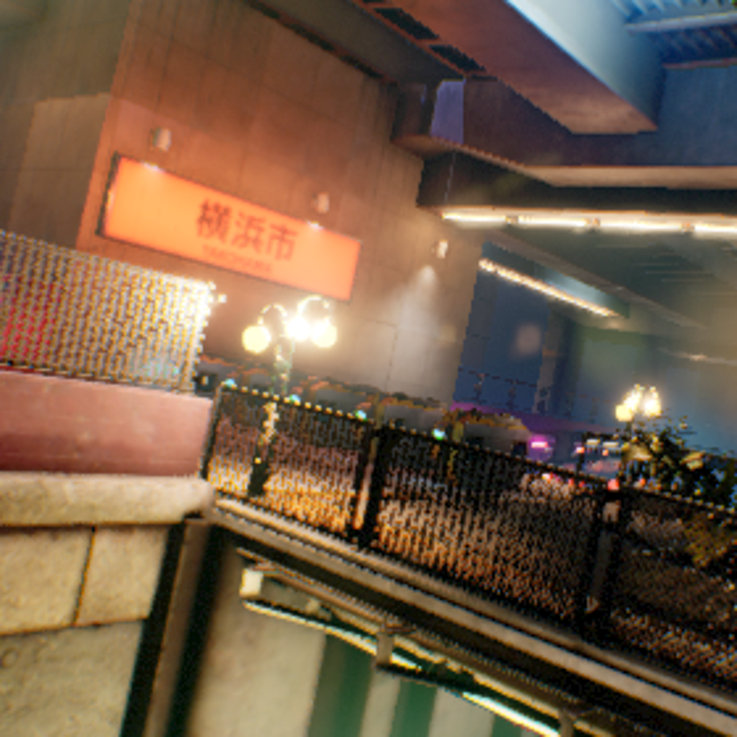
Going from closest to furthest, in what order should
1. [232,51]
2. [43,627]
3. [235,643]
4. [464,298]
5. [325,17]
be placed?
[43,627] → [235,643] → [232,51] → [325,17] → [464,298]

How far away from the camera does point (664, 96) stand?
16738mm

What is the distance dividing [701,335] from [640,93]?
34866mm

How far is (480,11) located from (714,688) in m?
11.2

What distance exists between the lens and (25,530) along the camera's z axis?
8.29 meters

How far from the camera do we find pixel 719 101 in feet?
52.1

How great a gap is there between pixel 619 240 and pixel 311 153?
20.1m

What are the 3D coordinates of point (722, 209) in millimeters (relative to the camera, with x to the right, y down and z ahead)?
(7616, -3427, 17031)

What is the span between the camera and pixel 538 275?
43.6 m

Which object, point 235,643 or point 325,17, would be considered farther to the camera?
point 325,17

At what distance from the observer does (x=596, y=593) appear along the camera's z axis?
24.9 ft

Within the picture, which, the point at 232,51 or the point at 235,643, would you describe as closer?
the point at 235,643

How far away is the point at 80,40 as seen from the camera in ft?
59.4

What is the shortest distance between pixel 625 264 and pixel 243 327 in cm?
2496

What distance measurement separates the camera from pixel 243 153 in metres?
19.1

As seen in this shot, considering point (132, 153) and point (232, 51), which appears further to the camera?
point (232, 51)

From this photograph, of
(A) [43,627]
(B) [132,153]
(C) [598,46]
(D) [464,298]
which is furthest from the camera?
(D) [464,298]

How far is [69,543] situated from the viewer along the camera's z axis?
8.61m

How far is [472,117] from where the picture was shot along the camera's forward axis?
20289 millimetres

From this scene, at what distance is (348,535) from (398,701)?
16.3ft

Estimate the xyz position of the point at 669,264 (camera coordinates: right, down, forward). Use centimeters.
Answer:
(1441, -498, 3820)

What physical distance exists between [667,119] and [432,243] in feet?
28.2

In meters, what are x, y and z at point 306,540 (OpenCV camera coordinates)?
(-0.54, 1.66, 8.42)
